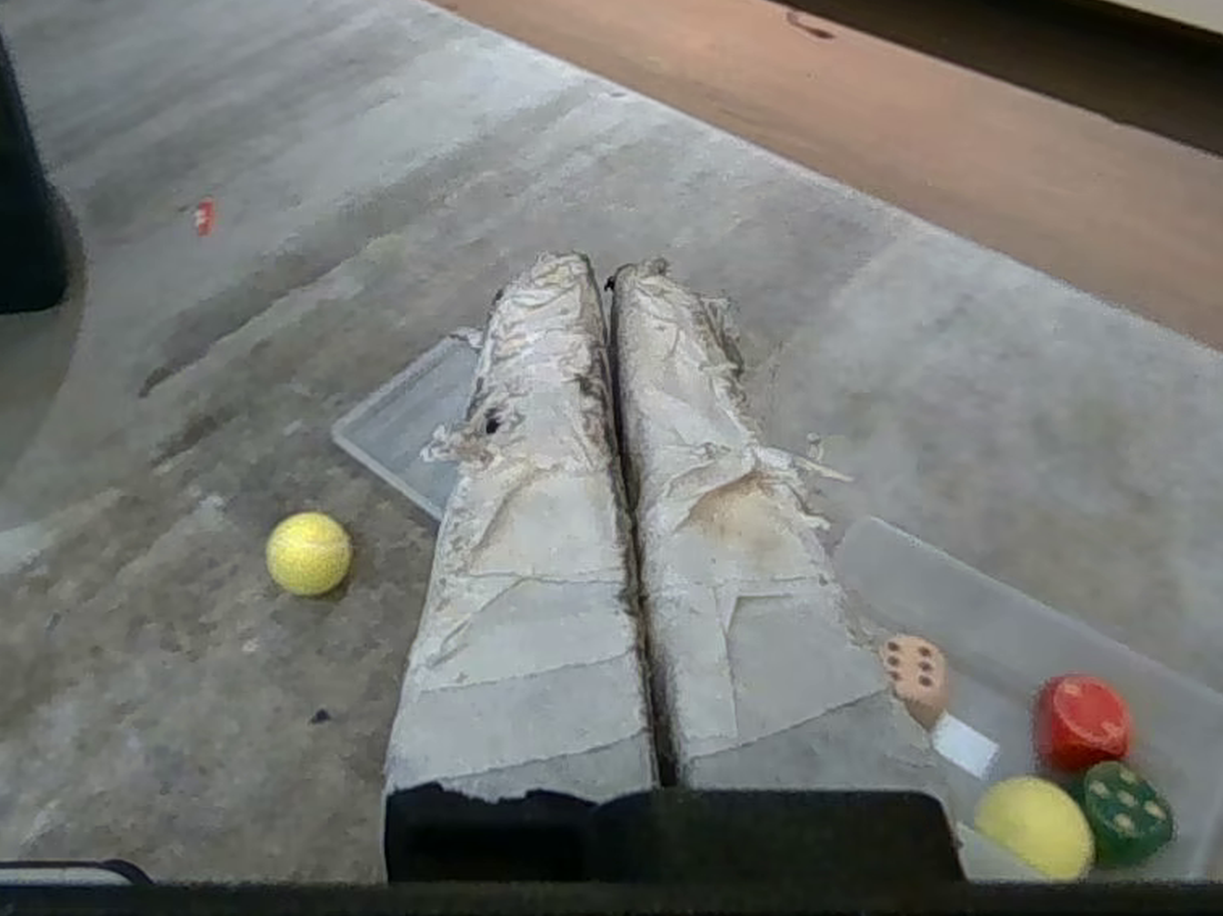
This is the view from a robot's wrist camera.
### If a card slides sideways across the lens and the beige die located at (916, 676) is still visible after the dark green die located at (1122, 810) is hidden, which side did the card come from, right or left?
Right

### Is the pixel column number of the beige die located at (916, 676) higher than that of the image's centre column?
Yes

